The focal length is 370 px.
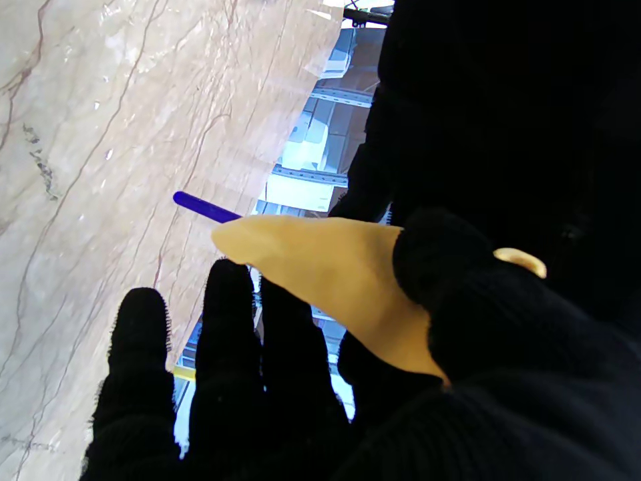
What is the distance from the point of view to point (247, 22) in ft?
1.22

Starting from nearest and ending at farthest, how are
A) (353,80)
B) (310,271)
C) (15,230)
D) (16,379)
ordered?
1. (310,271)
2. (15,230)
3. (16,379)
4. (353,80)

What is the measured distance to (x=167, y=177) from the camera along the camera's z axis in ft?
1.00

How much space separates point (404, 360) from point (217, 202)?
0.38m

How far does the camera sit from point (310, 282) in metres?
0.10

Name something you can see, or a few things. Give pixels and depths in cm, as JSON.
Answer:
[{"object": "cloth", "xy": [327, 270], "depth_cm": 9.4}]

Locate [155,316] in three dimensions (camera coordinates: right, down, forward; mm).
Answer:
(-56, 26, 120)

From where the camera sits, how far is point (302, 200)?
2.011 feet

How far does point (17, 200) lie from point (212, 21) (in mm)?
224

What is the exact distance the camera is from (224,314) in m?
0.12

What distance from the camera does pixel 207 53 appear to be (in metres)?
0.31

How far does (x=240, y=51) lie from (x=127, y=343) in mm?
349

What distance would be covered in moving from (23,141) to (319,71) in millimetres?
719

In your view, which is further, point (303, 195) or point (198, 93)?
point (303, 195)

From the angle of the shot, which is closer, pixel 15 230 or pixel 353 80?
pixel 15 230

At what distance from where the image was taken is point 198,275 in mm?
442

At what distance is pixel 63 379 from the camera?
244 mm

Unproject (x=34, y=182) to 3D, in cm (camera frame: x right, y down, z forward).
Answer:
(-14.8, -3.0, 17.7)
